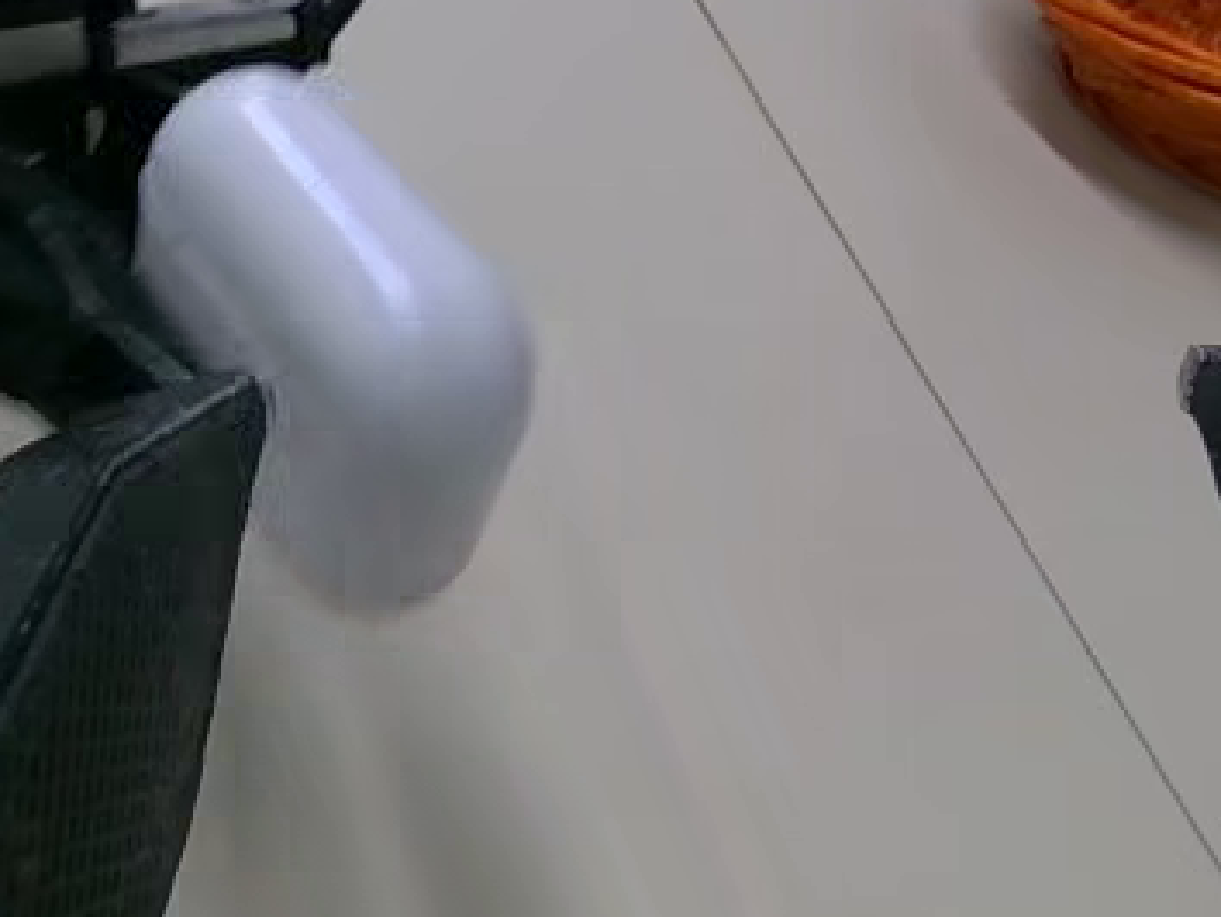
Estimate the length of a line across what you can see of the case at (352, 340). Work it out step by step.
Real span ≈ 5.4 cm
Opposite edges: (228, 77), (460, 569)
Span in pixels = √((460 - 228)² + (569 - 77)²) = 544 px
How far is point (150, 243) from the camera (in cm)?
13.8
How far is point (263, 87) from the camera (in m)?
0.14
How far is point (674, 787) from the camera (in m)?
0.29
